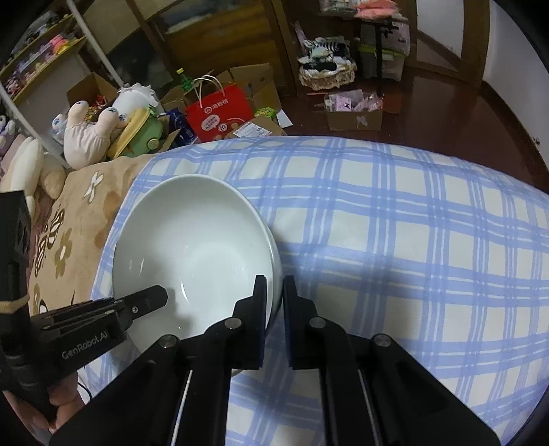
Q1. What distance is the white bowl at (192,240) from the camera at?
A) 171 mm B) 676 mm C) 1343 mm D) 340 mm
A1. A

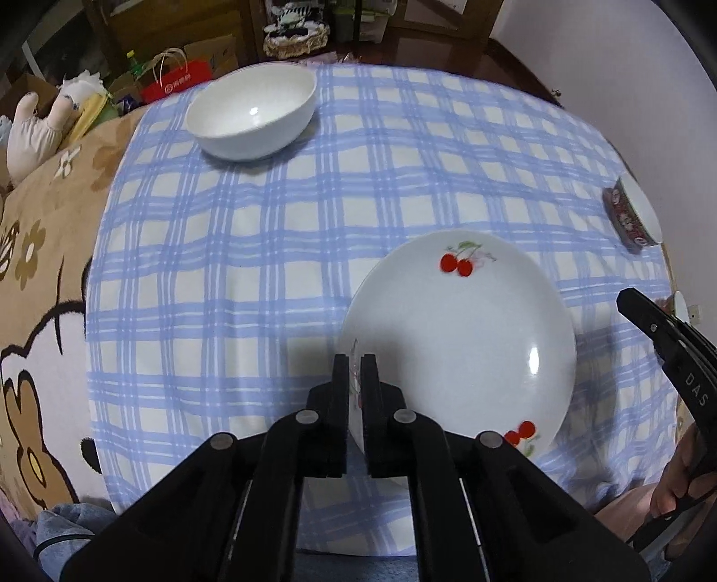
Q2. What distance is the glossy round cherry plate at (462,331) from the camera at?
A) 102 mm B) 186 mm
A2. B

